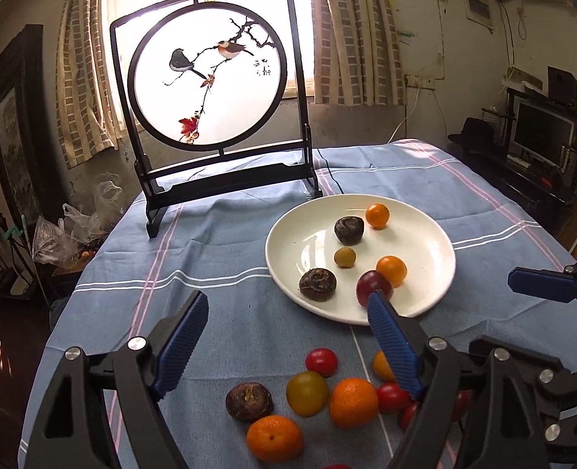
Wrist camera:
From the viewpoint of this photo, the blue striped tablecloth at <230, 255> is 36.8 cm away.
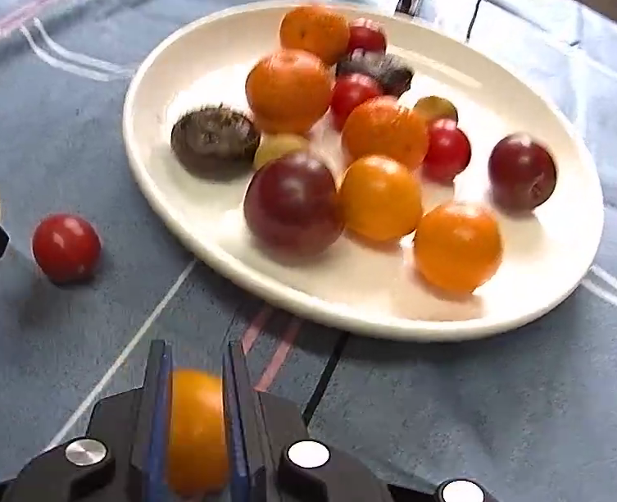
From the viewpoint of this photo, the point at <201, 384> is 14.6 cm away.
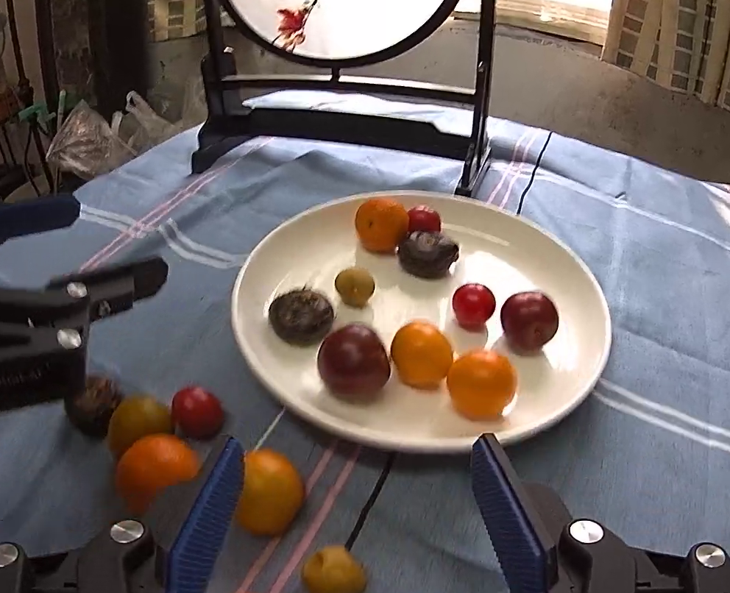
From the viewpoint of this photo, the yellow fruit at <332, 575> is 16.4 cm away.
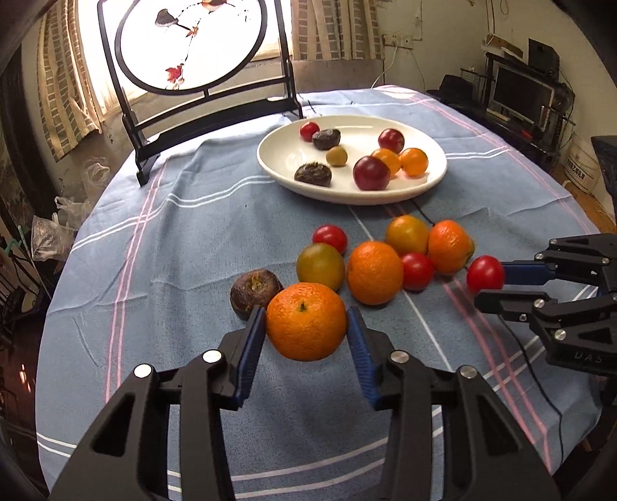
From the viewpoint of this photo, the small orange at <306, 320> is 10.8 cm away.
